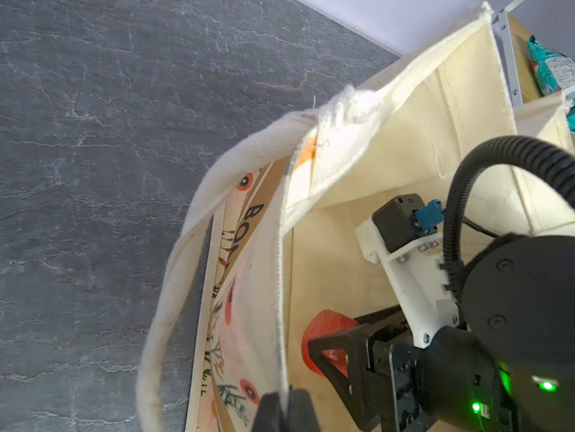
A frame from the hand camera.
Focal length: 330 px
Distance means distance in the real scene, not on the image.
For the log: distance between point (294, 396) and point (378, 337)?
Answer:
That's roughly 5.7 inches.
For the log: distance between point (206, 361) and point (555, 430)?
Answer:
That's roughly 10.9 inches.
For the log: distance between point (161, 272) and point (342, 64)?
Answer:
That's roughly 17.5 inches.
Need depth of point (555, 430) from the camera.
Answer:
Roughly 5.0 inches.
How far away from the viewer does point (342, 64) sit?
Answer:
I'd estimate 22.8 inches.
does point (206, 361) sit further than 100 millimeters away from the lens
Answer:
Yes.
